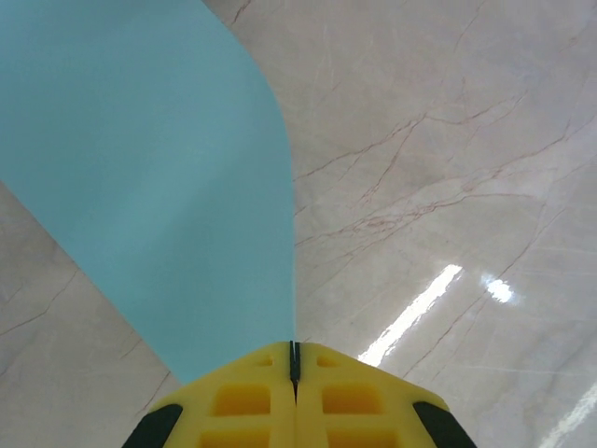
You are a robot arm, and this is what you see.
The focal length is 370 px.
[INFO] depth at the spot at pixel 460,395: 0.14 m.
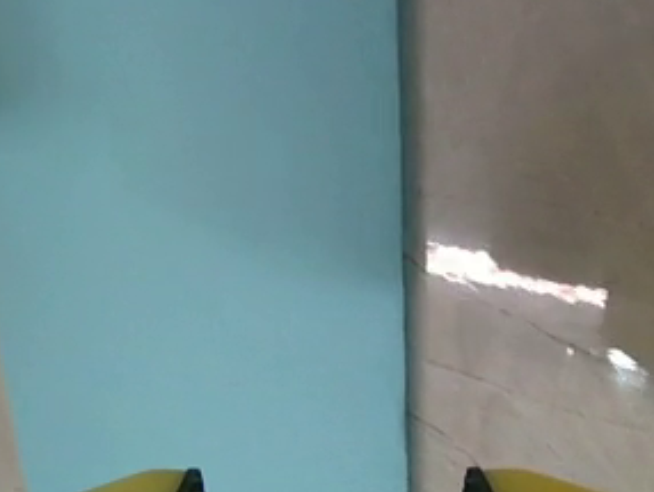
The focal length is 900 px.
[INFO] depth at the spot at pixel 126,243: 0.15 m.
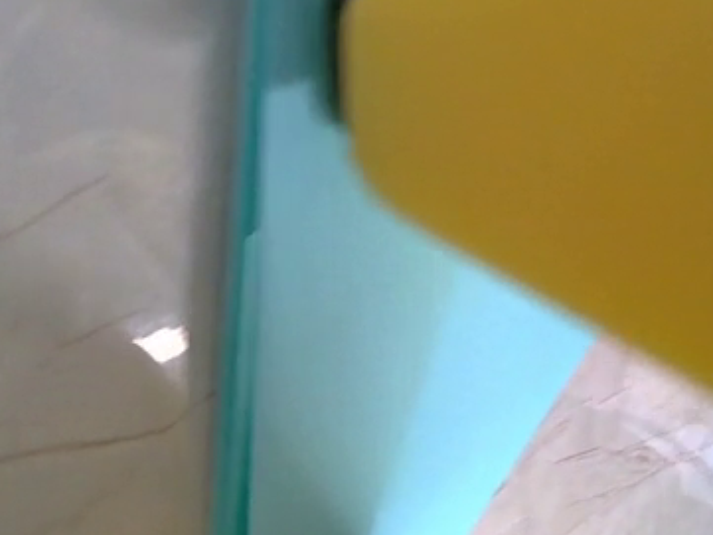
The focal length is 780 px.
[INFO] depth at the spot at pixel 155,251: 0.07 m.
